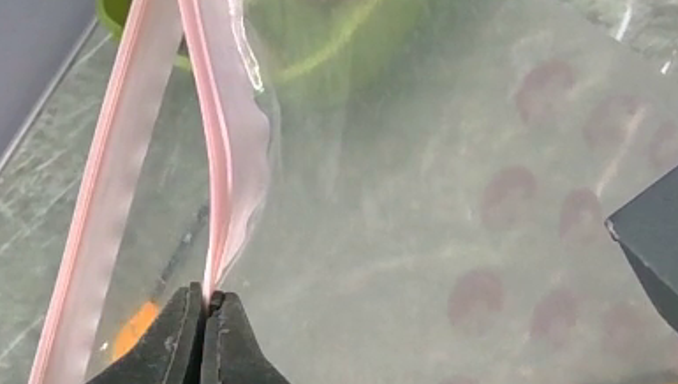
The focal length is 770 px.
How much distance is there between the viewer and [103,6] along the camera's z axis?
24.14 inches

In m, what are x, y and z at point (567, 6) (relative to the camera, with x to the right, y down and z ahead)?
(0.147, -0.122, 0.527)

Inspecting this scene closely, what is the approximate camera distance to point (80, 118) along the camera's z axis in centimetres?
69.1

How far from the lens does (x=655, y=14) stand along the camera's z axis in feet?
1.65

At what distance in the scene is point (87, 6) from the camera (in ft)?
2.60

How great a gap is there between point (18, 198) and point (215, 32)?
58.0 cm

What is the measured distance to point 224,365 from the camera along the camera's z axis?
10.0 centimetres

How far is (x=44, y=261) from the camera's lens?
2.056 ft

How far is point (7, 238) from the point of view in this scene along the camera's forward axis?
660mm

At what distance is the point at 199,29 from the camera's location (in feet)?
0.55

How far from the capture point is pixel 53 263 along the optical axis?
0.62m

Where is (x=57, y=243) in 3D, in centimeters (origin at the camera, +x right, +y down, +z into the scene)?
(-24.2, 4.4, 63.0)

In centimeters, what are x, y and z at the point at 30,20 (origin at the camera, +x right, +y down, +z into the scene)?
(-31.4, -17.6, 74.8)
